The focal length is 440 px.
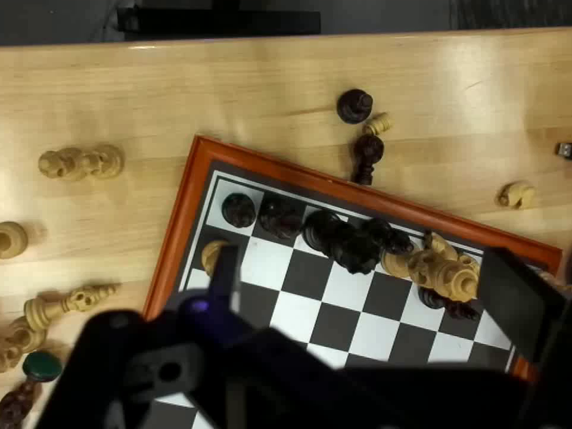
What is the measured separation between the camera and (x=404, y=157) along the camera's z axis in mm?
409

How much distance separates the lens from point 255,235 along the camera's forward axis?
37.5 cm

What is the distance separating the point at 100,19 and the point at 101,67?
33.19 inches

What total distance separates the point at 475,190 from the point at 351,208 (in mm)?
127

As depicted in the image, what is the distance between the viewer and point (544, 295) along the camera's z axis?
4.94 inches

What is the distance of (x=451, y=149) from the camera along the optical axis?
41.6cm

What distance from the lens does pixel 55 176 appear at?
328 millimetres

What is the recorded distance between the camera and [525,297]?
131mm

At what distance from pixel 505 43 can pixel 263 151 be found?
0.828ft

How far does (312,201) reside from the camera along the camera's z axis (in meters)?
0.393

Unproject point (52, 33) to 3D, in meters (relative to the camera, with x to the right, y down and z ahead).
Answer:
(-0.564, -0.436, 1.049)

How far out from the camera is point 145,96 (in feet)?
1.194

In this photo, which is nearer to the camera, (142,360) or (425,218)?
(142,360)

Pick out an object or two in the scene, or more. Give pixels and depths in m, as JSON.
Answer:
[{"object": "counter", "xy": [257, 89], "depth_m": 0.379}, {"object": "chess board", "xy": [178, 238], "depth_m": 0.365}]

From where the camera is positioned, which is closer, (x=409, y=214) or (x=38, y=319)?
(x=38, y=319)

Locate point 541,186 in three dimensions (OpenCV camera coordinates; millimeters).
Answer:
(253, -28, 436)

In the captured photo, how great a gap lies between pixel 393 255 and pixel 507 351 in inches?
6.65

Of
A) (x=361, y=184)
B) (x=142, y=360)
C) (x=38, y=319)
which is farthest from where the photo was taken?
(x=361, y=184)
